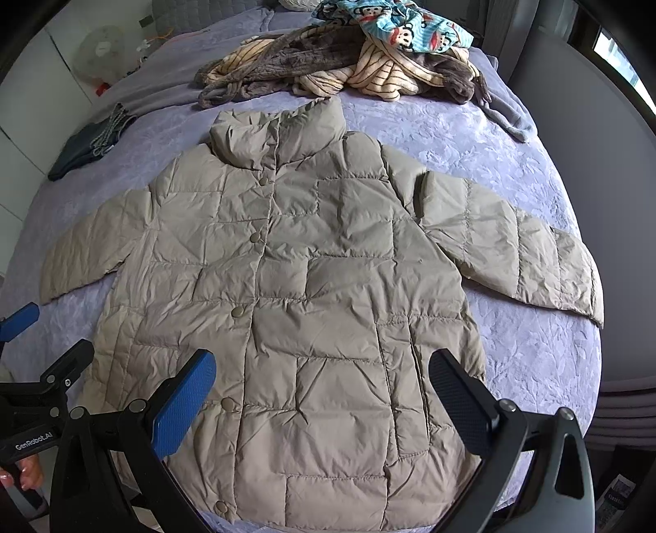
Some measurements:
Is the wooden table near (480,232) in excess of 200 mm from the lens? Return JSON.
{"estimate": null}

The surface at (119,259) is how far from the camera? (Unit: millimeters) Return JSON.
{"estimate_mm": 312}

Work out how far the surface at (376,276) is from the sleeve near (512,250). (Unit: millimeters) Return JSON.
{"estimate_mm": 212}

